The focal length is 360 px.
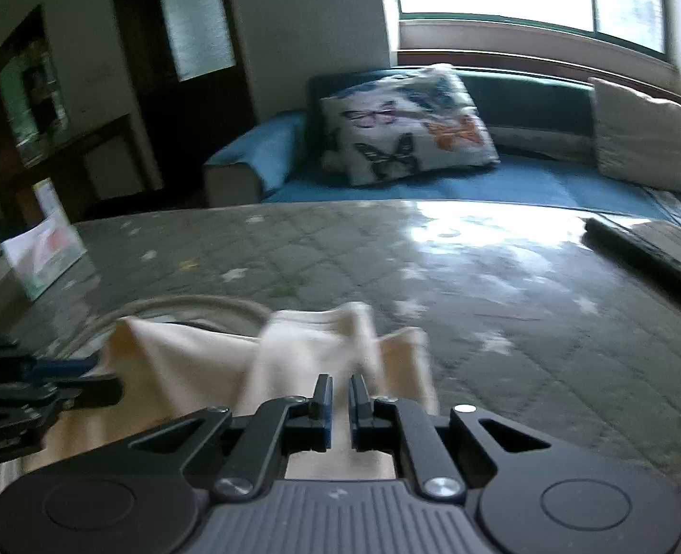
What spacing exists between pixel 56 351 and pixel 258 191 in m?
0.928

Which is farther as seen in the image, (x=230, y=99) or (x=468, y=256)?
(x=230, y=99)

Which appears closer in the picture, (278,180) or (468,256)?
(468,256)

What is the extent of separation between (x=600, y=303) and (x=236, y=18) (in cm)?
184.6

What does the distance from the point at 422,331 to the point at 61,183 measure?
8.095 ft

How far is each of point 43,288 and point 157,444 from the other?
1.816 feet

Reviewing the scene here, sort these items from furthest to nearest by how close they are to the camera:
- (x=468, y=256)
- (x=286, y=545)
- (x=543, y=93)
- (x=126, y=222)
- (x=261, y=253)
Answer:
(x=543, y=93) → (x=126, y=222) → (x=261, y=253) → (x=468, y=256) → (x=286, y=545)

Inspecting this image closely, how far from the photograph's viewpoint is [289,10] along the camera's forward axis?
1330mm

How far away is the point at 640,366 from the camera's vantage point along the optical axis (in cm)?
20.0

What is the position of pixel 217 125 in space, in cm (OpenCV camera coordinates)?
(-71.1, -88.6, 185.1)

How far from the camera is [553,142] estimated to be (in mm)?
1364

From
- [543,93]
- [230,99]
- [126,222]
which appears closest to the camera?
[126,222]

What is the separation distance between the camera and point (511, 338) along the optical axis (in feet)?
0.823

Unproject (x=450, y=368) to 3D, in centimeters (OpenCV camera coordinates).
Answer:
(7.9, 6.4, 23.9)

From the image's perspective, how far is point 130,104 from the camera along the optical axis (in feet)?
5.734

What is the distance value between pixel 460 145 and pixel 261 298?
1098 millimetres

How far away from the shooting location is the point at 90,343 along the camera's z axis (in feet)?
1.036

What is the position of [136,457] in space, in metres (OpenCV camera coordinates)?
(-0.043, 0.037, 0.058)

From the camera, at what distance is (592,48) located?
63.70 inches

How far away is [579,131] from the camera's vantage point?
1.300 metres

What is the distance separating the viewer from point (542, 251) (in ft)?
1.079

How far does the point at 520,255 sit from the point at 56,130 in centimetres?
278.9

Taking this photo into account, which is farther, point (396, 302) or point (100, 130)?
point (100, 130)
